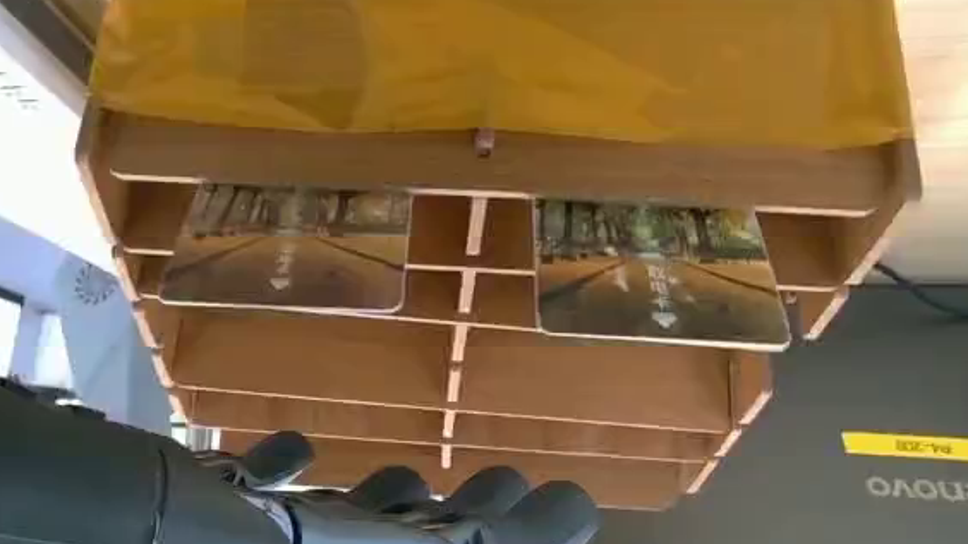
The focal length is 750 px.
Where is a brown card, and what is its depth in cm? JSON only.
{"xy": [284, 247], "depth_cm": 17.1}
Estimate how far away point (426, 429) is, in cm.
28.4
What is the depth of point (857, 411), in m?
0.369
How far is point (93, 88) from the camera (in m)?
0.189
